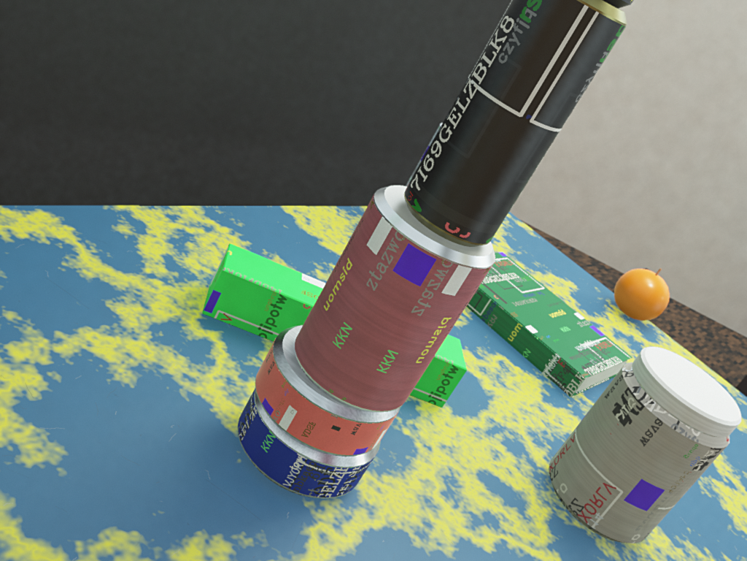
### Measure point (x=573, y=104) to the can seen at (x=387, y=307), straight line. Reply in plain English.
Measured point to point, point (x=573, y=104) and the can seen at (x=387, y=307) are 136 mm apart.

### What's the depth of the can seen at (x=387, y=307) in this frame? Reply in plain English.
From the lens, the can seen at (x=387, y=307) is about 430 mm away.

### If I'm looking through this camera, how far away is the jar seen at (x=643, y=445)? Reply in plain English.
Measured from the camera, the jar seen at (x=643, y=445) is 571 mm away.

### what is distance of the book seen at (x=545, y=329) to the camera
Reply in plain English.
Along the camera's viewing axis, the book seen at (x=545, y=329) is 818 mm out.

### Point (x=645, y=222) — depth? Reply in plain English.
The z-distance from the camera to point (x=645, y=222) is 4187 mm.

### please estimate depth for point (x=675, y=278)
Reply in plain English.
Seen from the camera, point (x=675, y=278) lies at a depth of 4305 mm.

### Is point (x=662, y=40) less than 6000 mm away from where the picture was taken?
Yep.

